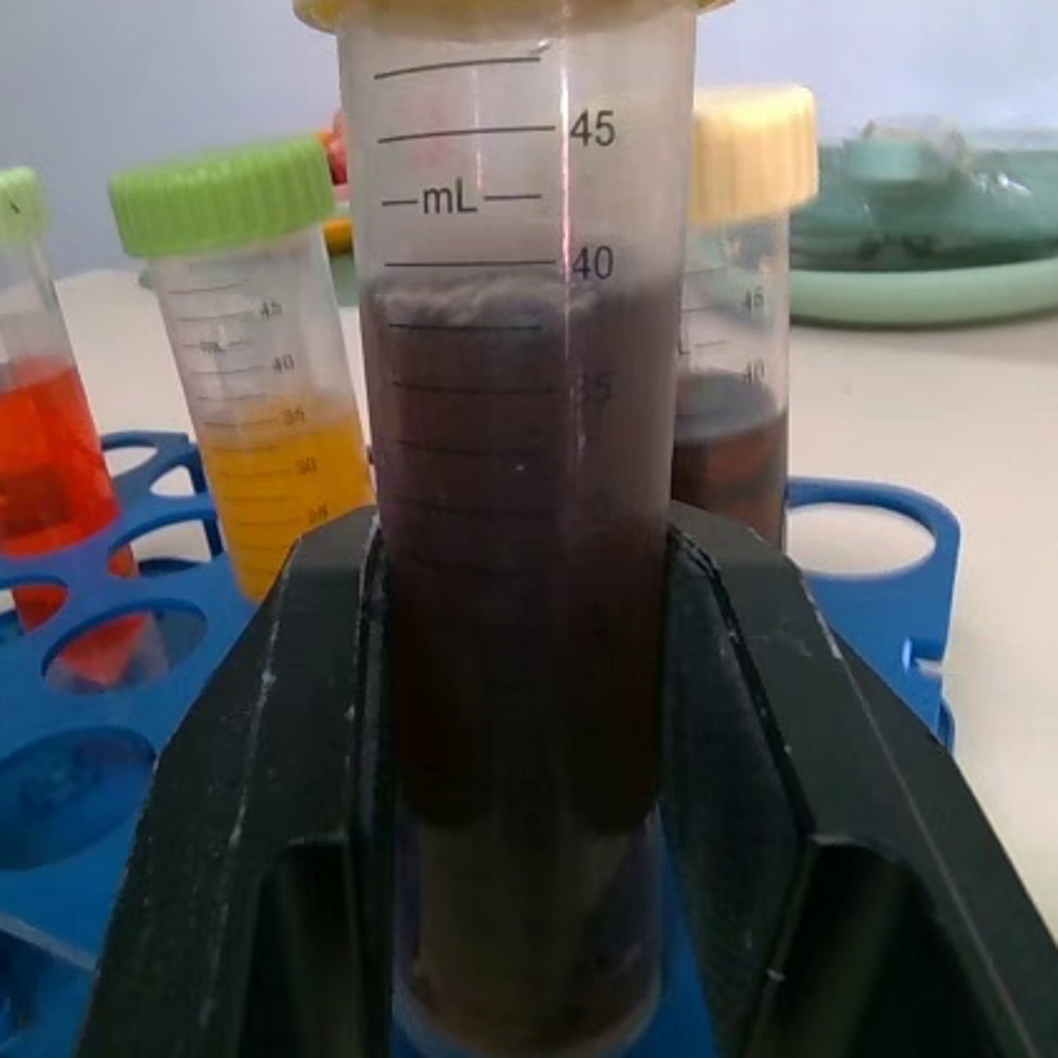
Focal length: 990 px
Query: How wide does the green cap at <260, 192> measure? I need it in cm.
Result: Width-wise, the green cap at <260, 192> comes in at 1.5 centimeters.
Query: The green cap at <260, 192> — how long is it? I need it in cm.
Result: Physically, the green cap at <260, 192> is about 3.3 centimeters in length.
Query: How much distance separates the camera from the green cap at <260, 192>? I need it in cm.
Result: The green cap at <260, 192> has a depth from the camera of 14.6 centimeters.
